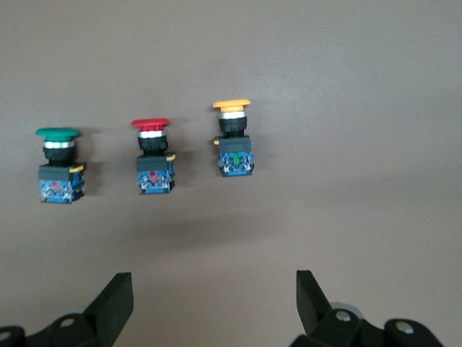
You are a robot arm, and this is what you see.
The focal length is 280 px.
Operator: Seen from the camera, does reaching the red-capped button at <153, 124> from its left put the hand between the green-capped button at <53, 134> and the red-capped button at <153, 124>?
Robot: yes
Operator: From the camera's view, is the claim 'the red-capped button at <153, 124> is not right of the yellow cap at <228, 105>' mistaken?
Robot: no
Operator: If the green-capped button at <53, 134> should be pushed toward the yellow cap at <228, 105>, do the fingers go on its right or left side in the camera image?
Robot: left
